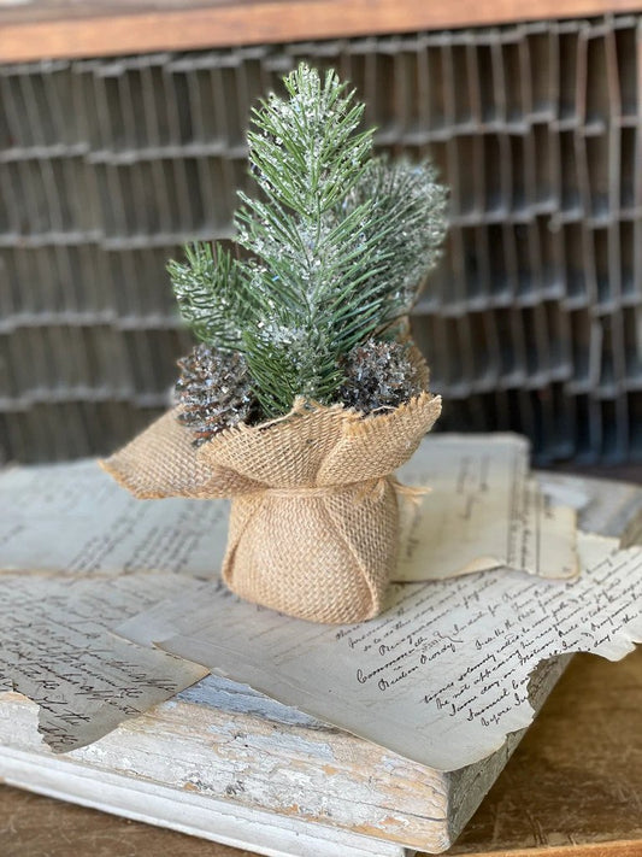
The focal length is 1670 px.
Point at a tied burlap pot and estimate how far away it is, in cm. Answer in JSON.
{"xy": [295, 499], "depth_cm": 70.7}
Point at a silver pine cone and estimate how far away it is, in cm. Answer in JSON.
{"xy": [213, 392], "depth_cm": 69.7}
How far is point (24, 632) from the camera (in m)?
0.735
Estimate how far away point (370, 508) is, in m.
0.714
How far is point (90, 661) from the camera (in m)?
0.702
